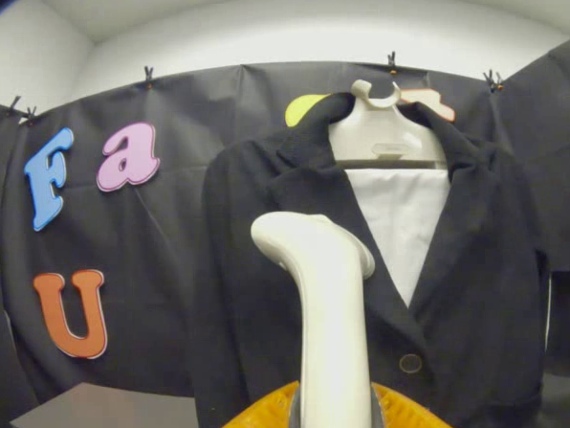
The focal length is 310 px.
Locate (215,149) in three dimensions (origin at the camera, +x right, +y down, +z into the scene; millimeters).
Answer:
(-190, -201, 804)

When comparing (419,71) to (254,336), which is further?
(419,71)

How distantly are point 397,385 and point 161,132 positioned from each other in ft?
2.875

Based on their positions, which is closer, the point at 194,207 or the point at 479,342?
the point at 479,342

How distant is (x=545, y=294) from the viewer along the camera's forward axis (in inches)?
9.61

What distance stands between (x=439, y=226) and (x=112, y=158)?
87.9cm

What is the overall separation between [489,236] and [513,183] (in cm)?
9.7

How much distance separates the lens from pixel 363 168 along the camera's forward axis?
1.002 feet

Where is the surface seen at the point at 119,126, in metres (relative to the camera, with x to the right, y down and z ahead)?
(-0.525, -0.328, 0.819)

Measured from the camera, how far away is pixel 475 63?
36.28 inches

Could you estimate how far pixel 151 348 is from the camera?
0.703 m

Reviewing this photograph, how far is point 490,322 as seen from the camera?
23.7 centimetres

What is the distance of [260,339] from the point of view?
0.819 ft

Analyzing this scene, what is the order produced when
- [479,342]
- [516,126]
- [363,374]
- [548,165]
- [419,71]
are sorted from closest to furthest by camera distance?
[363,374] → [479,342] → [548,165] → [516,126] → [419,71]

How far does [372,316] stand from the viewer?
0.782ft

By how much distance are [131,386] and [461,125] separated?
1.396 metres

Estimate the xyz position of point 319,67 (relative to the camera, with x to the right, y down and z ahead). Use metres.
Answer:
(0.084, -0.541, 0.874)

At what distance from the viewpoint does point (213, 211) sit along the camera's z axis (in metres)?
0.308

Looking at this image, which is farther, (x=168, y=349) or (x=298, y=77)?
(x=298, y=77)

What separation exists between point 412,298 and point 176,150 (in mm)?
752

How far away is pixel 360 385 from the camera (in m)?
0.096

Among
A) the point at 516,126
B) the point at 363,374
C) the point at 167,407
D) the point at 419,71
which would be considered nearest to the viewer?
the point at 363,374

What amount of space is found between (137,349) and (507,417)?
0.851 metres
